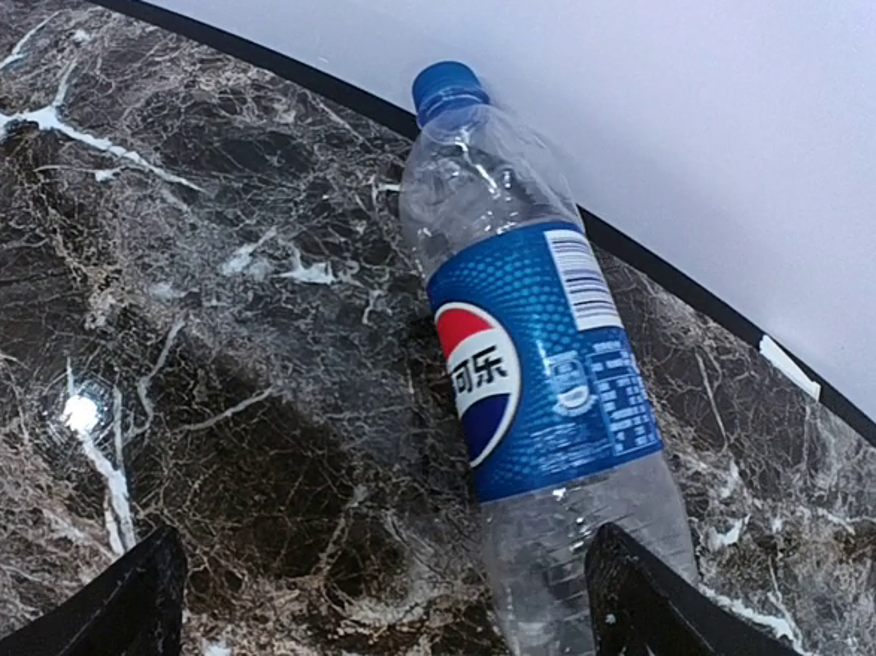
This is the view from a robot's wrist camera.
Would the white barcode have to move leftward in the image to sit directly above or below the blue cap at (446, 85)?

yes

Would it be false to say the white barcode is to the left of the blue cap at (446, 85) from the camera's view?

yes

Suppose we store range-from-camera for the Pepsi bottle at (563, 436) and the blue cap at (446, 85). Which gets the maximum of the two ranges, the Pepsi bottle at (563, 436) or the blue cap at (446, 85)?

the blue cap

